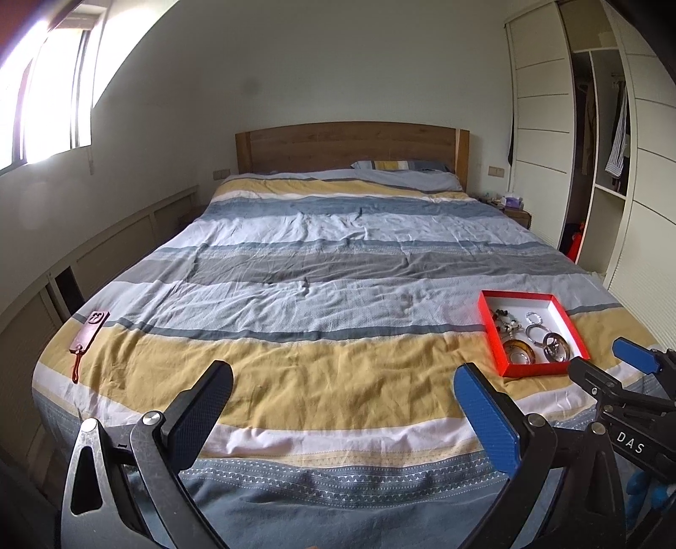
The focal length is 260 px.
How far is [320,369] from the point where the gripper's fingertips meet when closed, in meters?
0.272

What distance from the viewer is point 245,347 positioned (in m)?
0.419

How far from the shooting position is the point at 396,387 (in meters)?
0.341

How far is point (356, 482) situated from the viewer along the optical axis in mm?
221

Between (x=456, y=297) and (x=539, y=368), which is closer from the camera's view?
(x=539, y=368)

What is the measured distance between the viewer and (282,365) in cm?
38.7

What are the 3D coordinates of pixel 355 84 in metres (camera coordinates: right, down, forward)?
(0.089, -1.559, 1.549)

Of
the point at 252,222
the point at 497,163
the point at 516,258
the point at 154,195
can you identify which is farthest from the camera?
the point at 497,163

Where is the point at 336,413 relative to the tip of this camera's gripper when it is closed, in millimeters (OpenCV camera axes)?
(-8, 129, 181)

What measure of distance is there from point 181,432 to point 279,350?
36.9cm

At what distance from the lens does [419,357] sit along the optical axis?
39.7cm

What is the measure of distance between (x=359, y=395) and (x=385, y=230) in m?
0.703

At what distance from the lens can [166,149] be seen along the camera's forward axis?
141.6cm

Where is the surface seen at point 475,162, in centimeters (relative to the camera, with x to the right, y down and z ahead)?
(112.1, -106.4, 182.4)

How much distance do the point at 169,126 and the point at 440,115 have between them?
83.85 inches

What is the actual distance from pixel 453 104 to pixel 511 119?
23.08 inches

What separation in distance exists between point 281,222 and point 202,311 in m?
0.621

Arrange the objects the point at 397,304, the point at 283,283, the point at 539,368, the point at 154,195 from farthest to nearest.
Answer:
the point at 154,195, the point at 283,283, the point at 397,304, the point at 539,368

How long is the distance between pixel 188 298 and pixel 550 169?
2209 mm

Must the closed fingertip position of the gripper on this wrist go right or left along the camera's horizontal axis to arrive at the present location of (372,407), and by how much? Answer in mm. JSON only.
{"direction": "right", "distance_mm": 39}

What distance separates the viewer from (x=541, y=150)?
133.7cm

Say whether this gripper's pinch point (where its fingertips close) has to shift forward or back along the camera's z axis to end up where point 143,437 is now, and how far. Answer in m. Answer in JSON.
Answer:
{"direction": "back", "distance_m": 0.081}

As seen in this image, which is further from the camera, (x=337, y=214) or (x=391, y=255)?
(x=337, y=214)

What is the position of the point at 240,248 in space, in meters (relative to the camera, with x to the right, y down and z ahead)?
(-0.333, -0.127, 0.793)

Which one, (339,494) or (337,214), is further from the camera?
(337,214)

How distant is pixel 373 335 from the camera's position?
1.470 feet

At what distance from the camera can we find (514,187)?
6.003 feet
